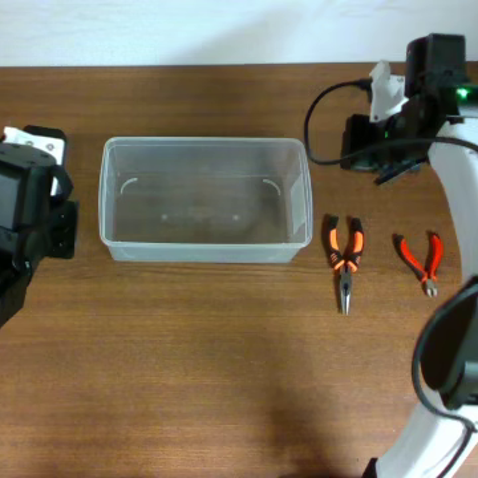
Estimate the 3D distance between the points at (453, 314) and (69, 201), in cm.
36.4
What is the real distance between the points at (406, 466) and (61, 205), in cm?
44.9
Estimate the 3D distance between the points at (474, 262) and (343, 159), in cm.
29.1
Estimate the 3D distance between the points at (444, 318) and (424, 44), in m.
0.33
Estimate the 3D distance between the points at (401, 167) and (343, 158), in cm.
7.6
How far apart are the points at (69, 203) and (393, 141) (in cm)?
39.6
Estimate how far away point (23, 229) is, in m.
0.50
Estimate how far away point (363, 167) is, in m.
0.77
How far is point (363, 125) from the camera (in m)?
0.77
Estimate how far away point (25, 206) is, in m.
0.50
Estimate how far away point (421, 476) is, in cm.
61.9
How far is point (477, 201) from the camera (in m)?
0.53
